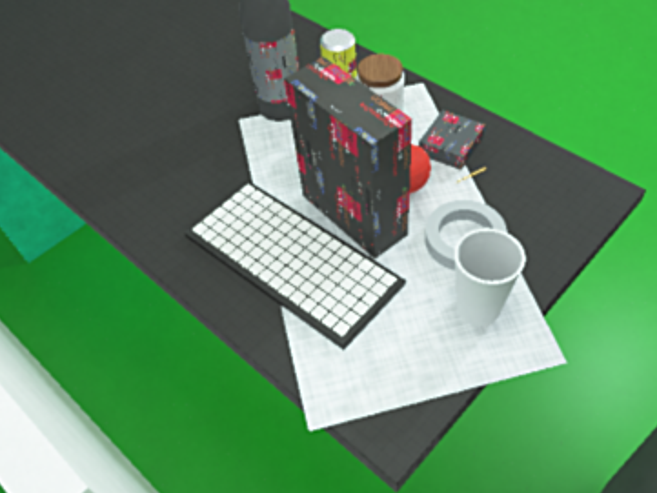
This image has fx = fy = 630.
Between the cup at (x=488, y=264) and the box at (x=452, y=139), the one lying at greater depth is the box.
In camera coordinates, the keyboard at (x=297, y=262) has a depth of 86.6 centimeters.
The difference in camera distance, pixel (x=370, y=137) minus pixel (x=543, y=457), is -89.6 centimeters.
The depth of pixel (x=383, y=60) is 97.2 centimeters.
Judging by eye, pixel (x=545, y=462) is 160.6 centimeters from the camera.
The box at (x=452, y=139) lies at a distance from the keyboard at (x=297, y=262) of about 32.0 centimeters.
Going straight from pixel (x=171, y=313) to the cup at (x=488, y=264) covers 139.3 centimeters.
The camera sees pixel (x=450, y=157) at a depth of 96.5 centimeters.
